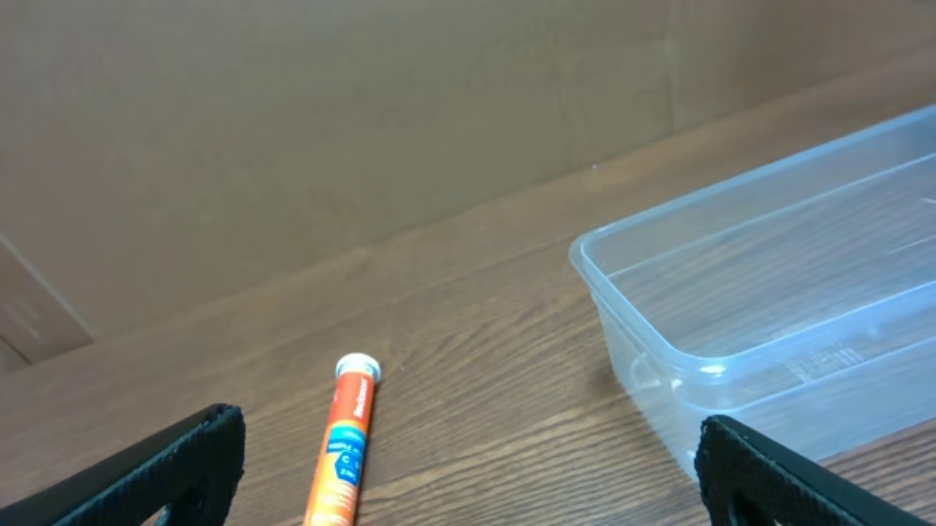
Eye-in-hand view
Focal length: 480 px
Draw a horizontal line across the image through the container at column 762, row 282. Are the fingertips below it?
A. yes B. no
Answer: A
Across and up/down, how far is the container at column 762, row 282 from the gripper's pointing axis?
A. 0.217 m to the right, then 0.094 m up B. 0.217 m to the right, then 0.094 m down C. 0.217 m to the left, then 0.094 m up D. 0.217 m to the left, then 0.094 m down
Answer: B
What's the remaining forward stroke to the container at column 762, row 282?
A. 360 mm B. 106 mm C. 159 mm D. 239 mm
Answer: D
